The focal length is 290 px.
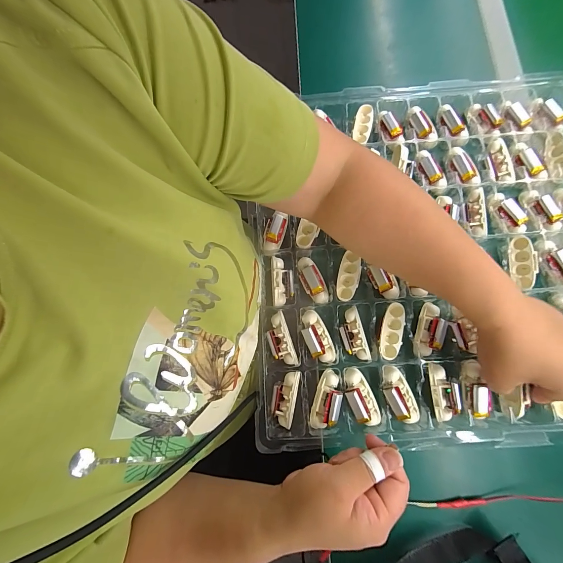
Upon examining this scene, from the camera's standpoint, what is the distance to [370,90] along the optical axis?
1.346 ft

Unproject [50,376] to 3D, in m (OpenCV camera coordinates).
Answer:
(-0.139, 0.057, 0.176)

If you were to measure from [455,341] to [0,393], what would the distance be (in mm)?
396

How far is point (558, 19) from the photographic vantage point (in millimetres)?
1042

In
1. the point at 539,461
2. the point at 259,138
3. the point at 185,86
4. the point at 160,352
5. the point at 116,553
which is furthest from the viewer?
the point at 539,461

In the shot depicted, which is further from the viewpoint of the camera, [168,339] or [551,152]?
[551,152]

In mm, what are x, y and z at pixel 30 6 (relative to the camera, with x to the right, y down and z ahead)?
(-98, -108, 114)

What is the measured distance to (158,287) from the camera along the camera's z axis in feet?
0.673

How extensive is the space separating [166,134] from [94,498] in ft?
0.745

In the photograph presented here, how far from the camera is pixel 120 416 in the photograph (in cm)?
20.5

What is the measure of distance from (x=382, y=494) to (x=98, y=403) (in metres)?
0.230

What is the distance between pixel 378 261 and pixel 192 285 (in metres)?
0.186

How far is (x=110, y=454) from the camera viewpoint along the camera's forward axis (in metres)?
0.195

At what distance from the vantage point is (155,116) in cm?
15.9

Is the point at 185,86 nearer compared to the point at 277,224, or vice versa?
the point at 185,86

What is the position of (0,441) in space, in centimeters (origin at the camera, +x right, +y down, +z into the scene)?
(-15.1, 8.6, 15.7)

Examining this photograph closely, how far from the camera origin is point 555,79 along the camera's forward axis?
0.394 metres

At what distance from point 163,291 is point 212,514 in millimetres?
223

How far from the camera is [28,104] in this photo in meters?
0.129

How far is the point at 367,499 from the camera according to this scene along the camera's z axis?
0.780 feet

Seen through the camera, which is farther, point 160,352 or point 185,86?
point 160,352

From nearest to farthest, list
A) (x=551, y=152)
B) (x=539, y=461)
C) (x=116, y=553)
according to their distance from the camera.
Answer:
(x=116, y=553), (x=539, y=461), (x=551, y=152)

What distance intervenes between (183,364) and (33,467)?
10.2 centimetres
